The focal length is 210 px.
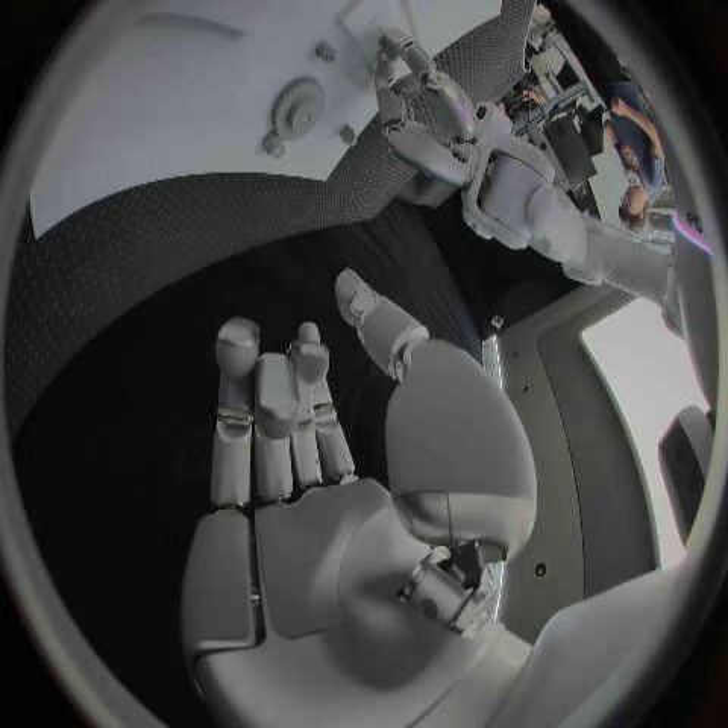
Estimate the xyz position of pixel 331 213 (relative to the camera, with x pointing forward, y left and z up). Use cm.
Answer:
(45.0, 6.6, 29.5)

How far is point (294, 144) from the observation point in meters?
0.19

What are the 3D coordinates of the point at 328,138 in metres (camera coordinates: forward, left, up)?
(0.219, 0.042, 0.252)

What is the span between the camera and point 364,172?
38.0 cm

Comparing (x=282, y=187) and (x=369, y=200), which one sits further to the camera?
(x=369, y=200)

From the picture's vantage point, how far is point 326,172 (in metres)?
0.29

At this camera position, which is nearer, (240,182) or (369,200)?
(240,182)

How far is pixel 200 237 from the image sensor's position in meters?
0.20

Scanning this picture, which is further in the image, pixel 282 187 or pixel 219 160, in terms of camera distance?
pixel 282 187

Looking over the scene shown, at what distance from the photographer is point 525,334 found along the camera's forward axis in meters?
2.54

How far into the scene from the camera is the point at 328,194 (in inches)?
14.44

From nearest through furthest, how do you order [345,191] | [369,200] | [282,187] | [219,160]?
[219,160]
[282,187]
[345,191]
[369,200]

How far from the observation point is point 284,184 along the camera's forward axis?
247 mm

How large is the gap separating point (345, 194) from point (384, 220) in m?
1.58

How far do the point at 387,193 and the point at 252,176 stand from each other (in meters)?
0.54

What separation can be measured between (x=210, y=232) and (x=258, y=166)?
0.10 metres

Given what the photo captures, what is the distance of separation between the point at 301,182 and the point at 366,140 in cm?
13.5

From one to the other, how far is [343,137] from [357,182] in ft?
0.64

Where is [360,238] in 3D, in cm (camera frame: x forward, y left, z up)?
(139.4, -1.6, 72.7)

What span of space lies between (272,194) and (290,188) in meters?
0.04

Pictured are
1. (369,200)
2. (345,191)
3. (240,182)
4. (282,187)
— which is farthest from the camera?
(369,200)

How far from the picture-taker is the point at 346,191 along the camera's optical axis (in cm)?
40.8

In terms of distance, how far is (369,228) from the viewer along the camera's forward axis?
60.26 inches
